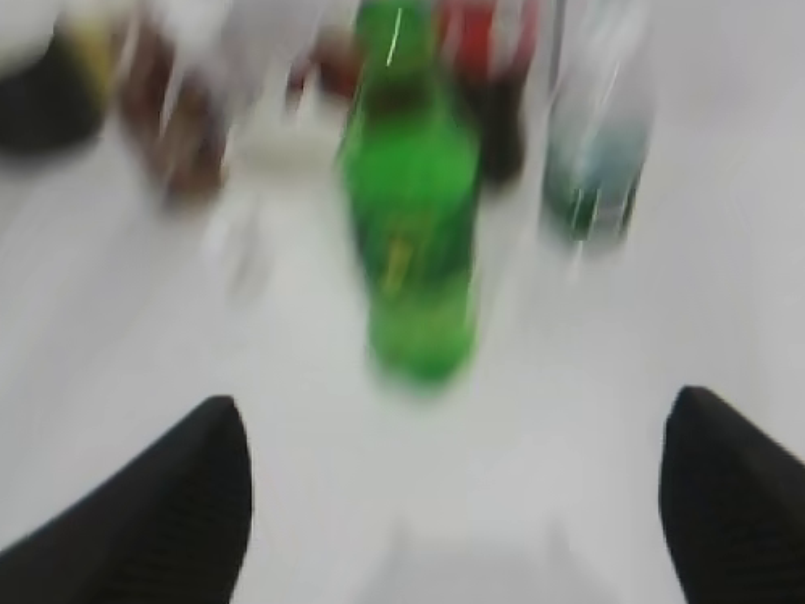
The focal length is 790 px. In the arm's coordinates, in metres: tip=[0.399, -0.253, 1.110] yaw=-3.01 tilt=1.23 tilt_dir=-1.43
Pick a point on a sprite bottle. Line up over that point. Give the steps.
Sprite bottle: at (421, 286)
Spot straight below the gripper: below the image
Gap right in the image ≈ -0.017 m
Gap up in the image ≈ 0.208 m
Image right, in the arm's axes = (cos(yaw), sin(yaw)) = (cos(-3.01), sin(-3.01)) = (-0.991, -0.131)
Image up, in the arm's axes = (-sin(yaw), cos(yaw)) = (0.131, -0.991)
Move = gap right × image right + gap up × image up = -0.017 × (-0.991, -0.131) + 0.208 × (0.131, -0.991) = (0.044, -0.204) m
New position = tip + move = (0.399, -0.253) + (0.044, -0.204) = (0.443, -0.457) m
Distance to move = √(0.044² + (-0.204)²) = 0.209 m
Already lined up (within 0.02 m)? 0.209 ≥ 0.02, so no
